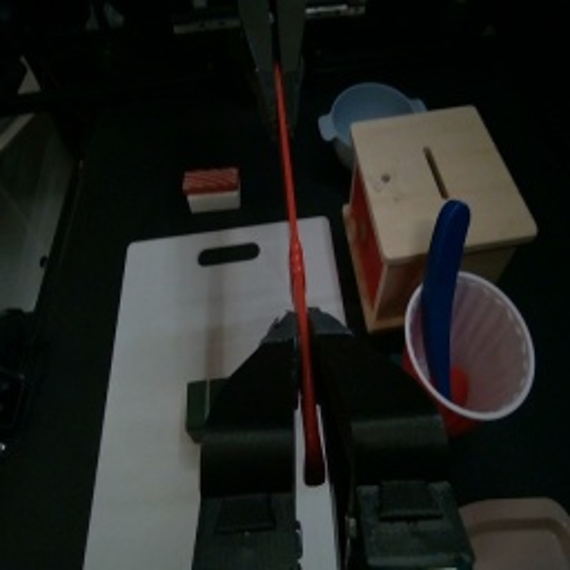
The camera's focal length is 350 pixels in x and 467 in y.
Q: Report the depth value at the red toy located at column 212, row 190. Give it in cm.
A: Approximately 45 cm.
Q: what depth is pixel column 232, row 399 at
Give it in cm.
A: Maybe 8 cm.
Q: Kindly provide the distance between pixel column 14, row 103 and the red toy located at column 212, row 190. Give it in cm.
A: Best guess: 35 cm.
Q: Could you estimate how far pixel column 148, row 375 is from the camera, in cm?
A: That's 37 cm.
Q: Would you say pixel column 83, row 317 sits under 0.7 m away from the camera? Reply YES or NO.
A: YES
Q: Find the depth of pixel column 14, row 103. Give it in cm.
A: 53 cm from the camera.
